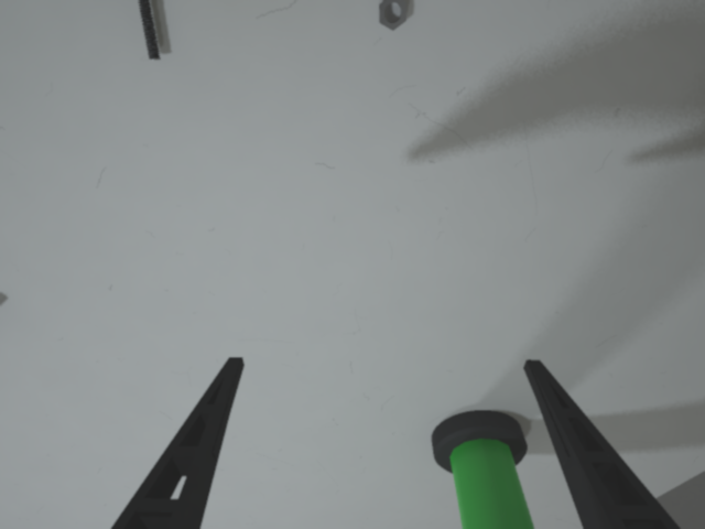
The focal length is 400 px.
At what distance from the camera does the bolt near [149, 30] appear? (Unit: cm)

19

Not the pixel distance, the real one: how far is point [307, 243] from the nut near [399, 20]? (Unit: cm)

14

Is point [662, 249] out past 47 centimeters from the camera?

Nope.

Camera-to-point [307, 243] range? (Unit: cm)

27

